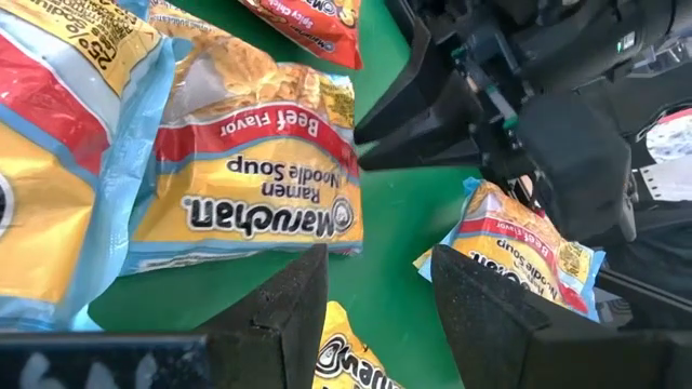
If the lens is focused on the yellow Creamy Chicken packet at <349, 369>, should I tell the photographer to turn the focus farther or nearer to sharpen the beef-flavor ramen packet at <88, 64>?
nearer
A tool is carried from the beef-flavor ramen packet at <88, 64> straight over to the orange Maruchan packet at <318, 22>. Does it head right or left in the picture?
right
Which way, rightward or leftward in the camera's view, must the yellow Creamy Chicken packet at <349, 369> be slid to knock into the beef-flavor ramen packet at <88, 64>?
leftward
To get the beef-flavor ramen packet at <88, 64> sharp after focusing on the yellow Creamy Chicken packet at <349, 369>, would the focus have to move closer in?
yes
